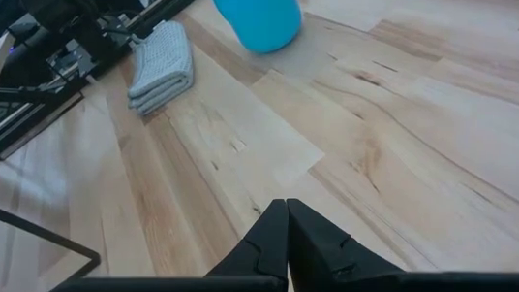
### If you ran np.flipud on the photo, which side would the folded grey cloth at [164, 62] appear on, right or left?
Left.

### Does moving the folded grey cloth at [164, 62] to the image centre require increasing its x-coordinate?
Yes.

